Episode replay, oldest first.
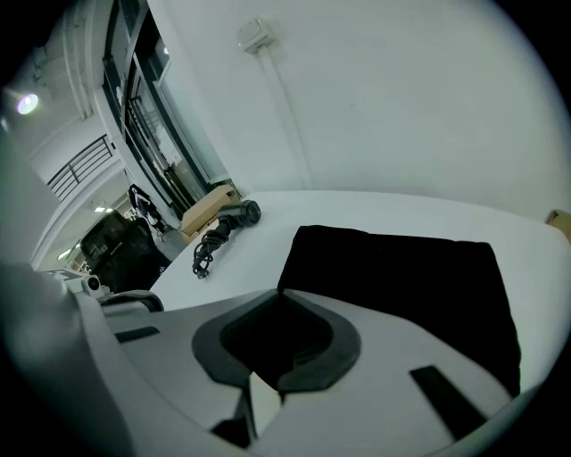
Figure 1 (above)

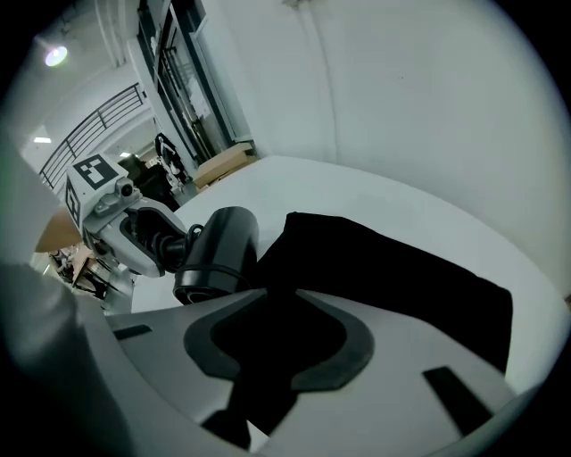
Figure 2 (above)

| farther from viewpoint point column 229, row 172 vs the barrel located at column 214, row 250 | Point column 229, row 172 |
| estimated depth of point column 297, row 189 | 29 cm |
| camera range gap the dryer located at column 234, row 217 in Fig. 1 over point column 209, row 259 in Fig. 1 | 6 cm |
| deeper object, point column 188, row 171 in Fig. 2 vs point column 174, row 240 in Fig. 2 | Point column 188, row 171 in Fig. 2 |
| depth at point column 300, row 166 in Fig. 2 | 37 cm |
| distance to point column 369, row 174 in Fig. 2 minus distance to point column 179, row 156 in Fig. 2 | -247 cm |
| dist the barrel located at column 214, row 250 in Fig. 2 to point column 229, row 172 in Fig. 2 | 51 cm |
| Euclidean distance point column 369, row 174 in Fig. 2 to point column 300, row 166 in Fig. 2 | 19 cm |
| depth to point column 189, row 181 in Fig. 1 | 158 cm |
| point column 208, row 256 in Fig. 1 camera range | 29 cm |
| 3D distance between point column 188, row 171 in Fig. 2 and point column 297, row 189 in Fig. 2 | 390 cm |
